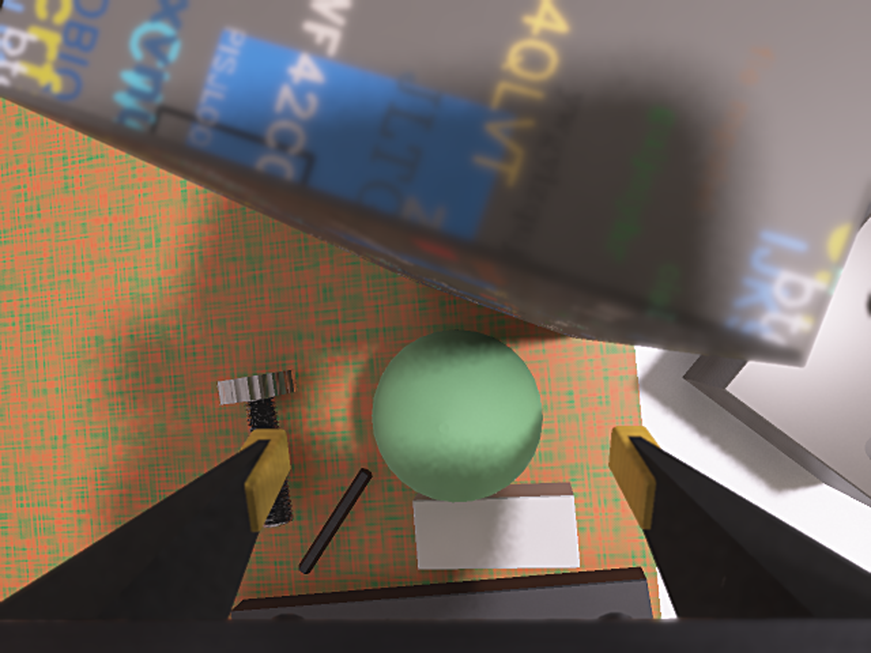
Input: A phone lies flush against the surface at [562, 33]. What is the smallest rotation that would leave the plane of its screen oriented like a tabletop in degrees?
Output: 0 deg.
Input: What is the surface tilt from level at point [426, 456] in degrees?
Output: 22 deg.
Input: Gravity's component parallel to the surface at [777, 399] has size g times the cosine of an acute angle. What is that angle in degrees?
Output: 90 deg.
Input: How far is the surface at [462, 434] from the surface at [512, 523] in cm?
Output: 5.6 centimeters.
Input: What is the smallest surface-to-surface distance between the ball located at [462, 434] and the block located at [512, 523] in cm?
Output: 0.6 centimeters.
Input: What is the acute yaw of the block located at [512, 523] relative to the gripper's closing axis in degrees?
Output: 4 deg.
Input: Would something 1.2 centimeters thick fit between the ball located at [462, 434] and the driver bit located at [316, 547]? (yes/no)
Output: Yes.
